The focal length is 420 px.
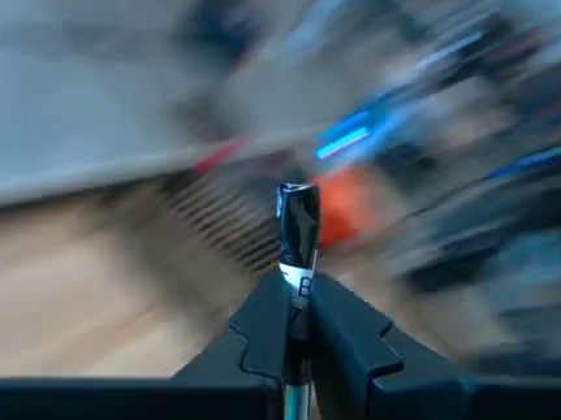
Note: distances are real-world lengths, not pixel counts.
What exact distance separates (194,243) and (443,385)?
591 millimetres

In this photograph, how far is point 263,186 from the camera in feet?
2.674

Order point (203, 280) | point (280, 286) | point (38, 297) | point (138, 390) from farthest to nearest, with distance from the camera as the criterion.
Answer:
point (203, 280) > point (38, 297) > point (280, 286) > point (138, 390)

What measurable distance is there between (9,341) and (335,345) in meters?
0.423

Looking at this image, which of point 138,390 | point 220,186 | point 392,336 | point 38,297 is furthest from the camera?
point 220,186

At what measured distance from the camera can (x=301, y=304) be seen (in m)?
0.091

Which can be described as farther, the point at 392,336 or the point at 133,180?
the point at 133,180

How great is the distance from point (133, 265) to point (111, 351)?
119 mm

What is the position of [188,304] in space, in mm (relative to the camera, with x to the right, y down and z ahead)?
(-121, 124, 542)

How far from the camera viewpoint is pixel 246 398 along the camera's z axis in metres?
0.033

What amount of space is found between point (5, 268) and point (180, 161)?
0.342m

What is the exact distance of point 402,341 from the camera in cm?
6.9

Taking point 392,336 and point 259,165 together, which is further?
point 259,165

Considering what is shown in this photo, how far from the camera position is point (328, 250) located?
78.0cm

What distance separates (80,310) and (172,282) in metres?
0.128

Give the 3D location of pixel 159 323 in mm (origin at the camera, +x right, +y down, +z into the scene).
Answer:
(-147, 137, 500)

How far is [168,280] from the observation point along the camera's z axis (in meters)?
0.546

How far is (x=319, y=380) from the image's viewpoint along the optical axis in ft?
0.268

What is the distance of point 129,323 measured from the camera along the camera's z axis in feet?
1.554

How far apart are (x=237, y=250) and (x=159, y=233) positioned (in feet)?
0.433

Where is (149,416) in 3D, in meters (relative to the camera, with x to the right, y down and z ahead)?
(-0.011, 0.017, 0.034)

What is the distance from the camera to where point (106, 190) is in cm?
57.1

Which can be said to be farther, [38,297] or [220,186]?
[220,186]
